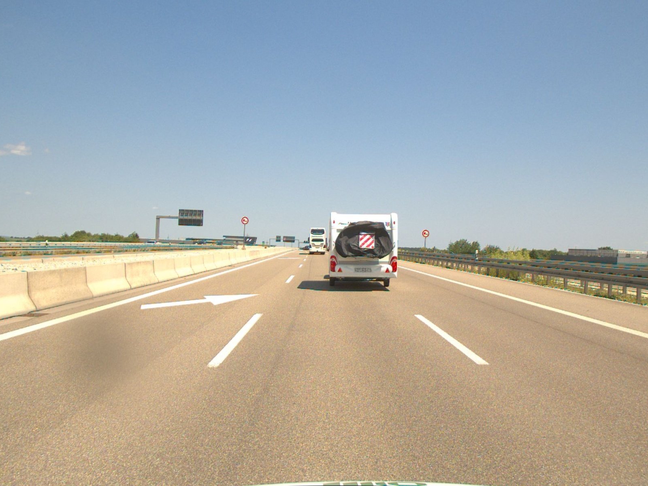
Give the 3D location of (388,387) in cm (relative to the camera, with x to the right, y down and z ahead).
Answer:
(69, 148, 699)

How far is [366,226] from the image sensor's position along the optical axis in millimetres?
20329

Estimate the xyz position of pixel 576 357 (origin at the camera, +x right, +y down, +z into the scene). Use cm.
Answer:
(354, 152, 908)

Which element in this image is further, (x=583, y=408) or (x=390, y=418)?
(x=583, y=408)

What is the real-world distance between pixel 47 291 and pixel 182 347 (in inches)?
271

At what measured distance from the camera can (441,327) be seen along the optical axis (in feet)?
40.1

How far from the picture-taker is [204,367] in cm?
809

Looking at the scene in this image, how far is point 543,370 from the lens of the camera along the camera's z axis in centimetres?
808

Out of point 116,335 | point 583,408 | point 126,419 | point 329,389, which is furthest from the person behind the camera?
point 116,335

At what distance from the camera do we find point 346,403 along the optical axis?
640cm

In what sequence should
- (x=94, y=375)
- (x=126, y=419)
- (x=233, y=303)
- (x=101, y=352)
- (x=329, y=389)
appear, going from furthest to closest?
(x=233, y=303), (x=101, y=352), (x=94, y=375), (x=329, y=389), (x=126, y=419)

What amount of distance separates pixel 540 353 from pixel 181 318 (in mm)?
7174

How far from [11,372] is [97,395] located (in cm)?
169

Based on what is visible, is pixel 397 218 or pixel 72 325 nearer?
pixel 72 325

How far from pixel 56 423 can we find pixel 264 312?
29.5 feet

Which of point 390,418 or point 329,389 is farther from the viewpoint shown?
point 329,389

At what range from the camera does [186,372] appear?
7768mm

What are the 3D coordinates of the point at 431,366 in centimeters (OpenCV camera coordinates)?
(137, 150, 830)

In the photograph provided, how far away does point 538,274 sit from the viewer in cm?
2887

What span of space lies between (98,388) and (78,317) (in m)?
6.92

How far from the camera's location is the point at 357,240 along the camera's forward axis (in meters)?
20.2

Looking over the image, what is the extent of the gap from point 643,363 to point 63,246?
6300 centimetres

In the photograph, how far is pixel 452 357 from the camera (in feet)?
29.4
